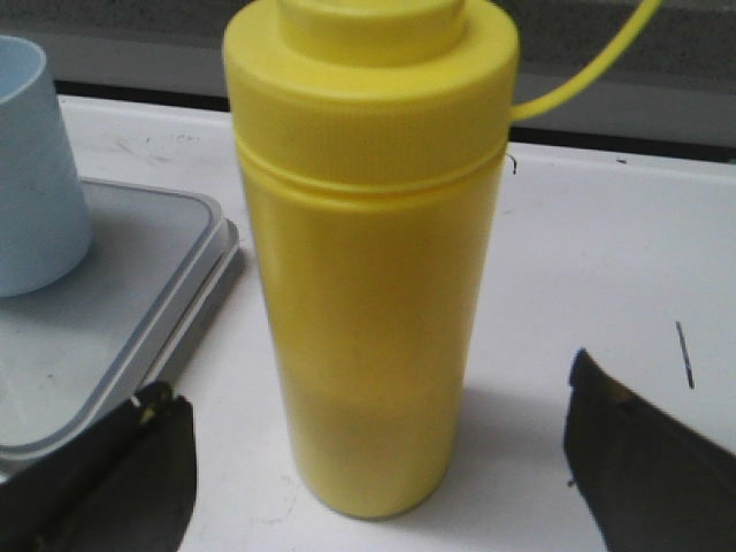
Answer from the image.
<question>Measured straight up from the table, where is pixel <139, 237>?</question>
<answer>around 4 cm</answer>
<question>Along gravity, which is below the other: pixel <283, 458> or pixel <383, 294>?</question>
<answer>pixel <283, 458></answer>
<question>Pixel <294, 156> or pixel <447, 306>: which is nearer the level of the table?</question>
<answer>pixel <447, 306></answer>
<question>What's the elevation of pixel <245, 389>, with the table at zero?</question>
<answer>around 0 cm</answer>
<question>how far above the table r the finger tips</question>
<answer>around 10 cm</answer>
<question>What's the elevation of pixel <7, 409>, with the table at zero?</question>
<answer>around 3 cm</answer>
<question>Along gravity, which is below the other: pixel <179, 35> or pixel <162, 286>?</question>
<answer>pixel <162, 286></answer>
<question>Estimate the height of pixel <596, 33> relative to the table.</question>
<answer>around 8 cm</answer>
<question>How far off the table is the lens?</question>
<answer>around 21 cm</answer>
